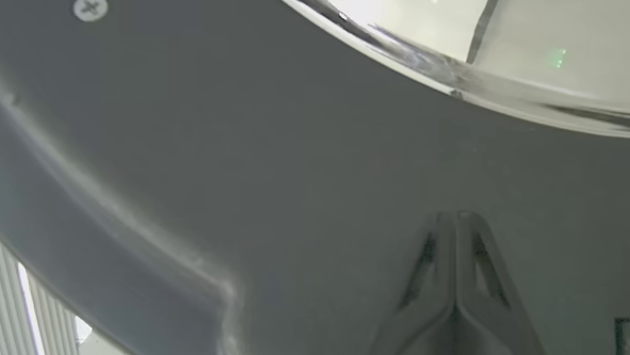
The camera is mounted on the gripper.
The depth of point (529, 257) is 104mm.
The camera is separated from point (313, 91) by 119mm.
Point (416, 152) lies at roughly 113mm from the camera.
From the viewpoint of this photo, point (590, 134) is 116mm away.
Measured point to point, point (415, 208) and point (416, 152) are 13mm apart.
Seen from the camera, point (342, 156) lies at a depth of 113mm.
